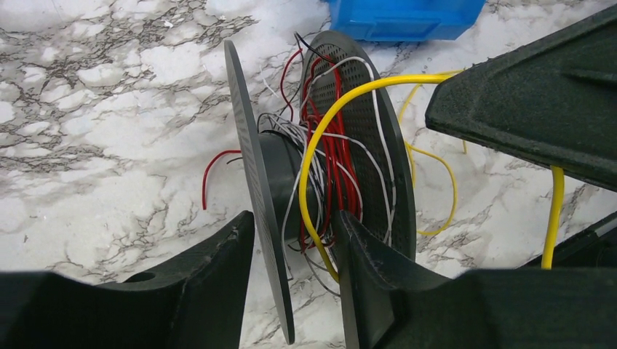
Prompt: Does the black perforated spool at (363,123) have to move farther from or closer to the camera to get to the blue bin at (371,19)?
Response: farther

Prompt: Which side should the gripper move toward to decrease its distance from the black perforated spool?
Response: right

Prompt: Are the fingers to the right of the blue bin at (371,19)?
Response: no

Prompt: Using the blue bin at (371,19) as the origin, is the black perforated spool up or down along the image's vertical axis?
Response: down

